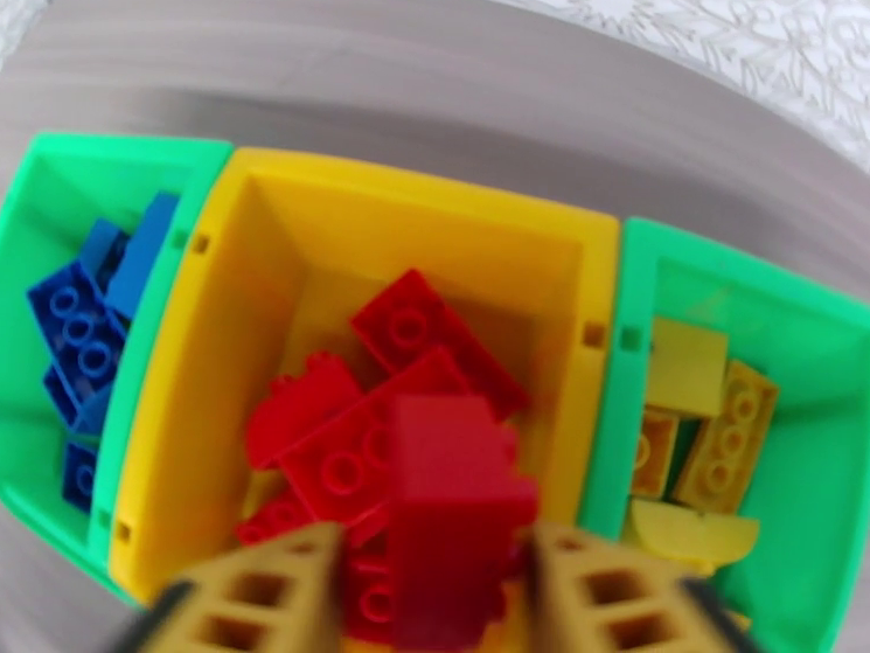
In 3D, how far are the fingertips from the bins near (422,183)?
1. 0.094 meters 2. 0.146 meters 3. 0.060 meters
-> 1
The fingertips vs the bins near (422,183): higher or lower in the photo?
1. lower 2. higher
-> 1
